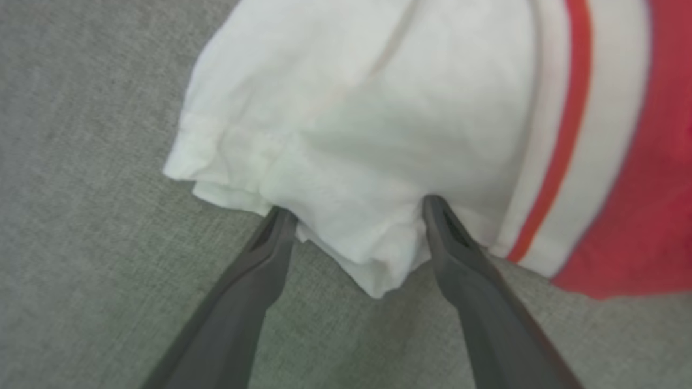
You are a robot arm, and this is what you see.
**Need depth of the surface at 270,150 from the camera.**
Somewhere near 89 millimetres.

**distance from camera to the surface at 92,12?**
Roughly 84 millimetres from the viewpoint.

**What distance is there between the surface at 423,92 and the surface at 270,150?**
44 millimetres or so.

**Depth reading at the surface at 107,202?**
Approximately 91 millimetres.

